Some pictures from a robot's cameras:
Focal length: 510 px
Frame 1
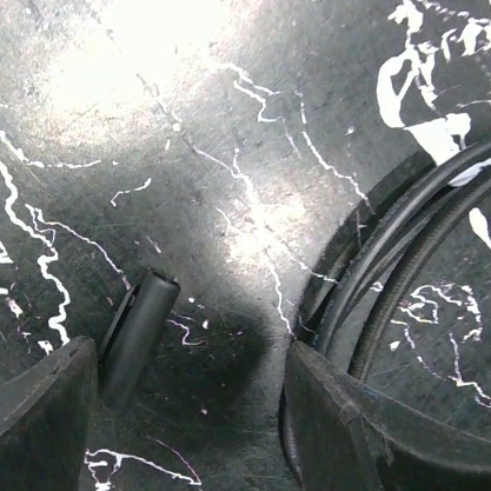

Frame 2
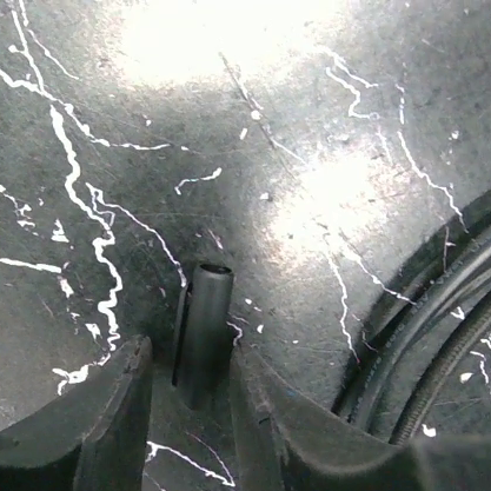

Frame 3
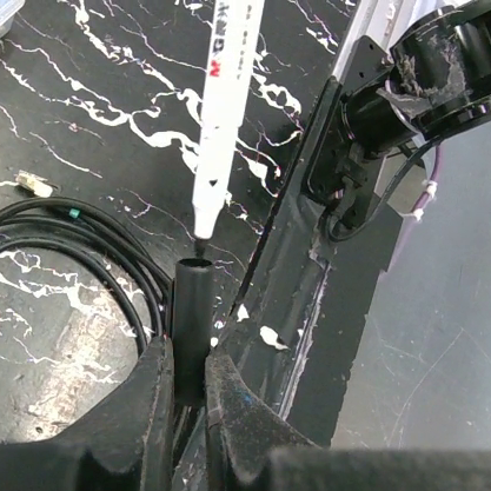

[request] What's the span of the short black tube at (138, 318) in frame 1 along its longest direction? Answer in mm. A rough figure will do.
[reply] Around 45 millimeters
